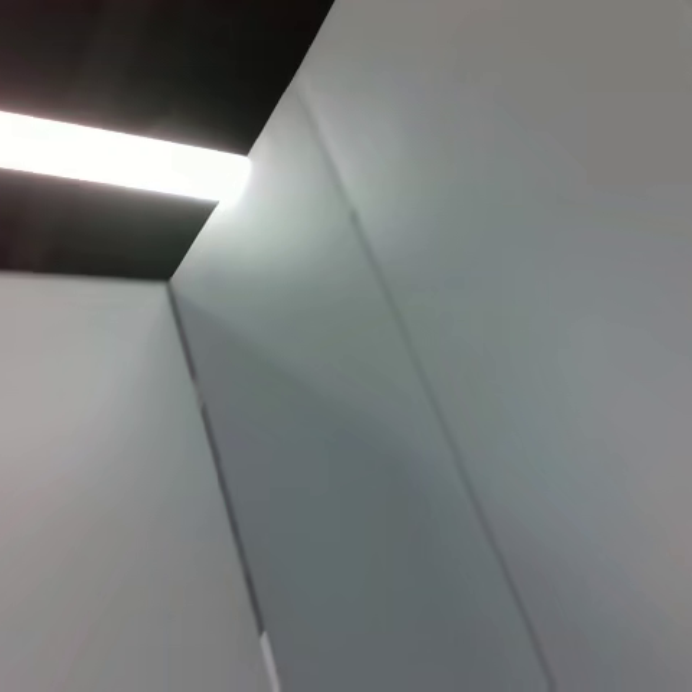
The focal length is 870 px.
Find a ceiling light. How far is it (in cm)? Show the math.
Position in the image: (87, 152)
Edge pixels: (88, 181), (96, 128)
Span in pixels = sqrt((96 - 88)**2 + (181 - 128)**2) = 54 px
True span ~ 8.2 cm
Distance from the camera = focal length * true span / span in pixels = 870 * 8.2 / 54 = 132.1 cm
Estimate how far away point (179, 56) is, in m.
2.260
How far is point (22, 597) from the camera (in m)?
0.899
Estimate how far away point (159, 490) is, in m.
1.041
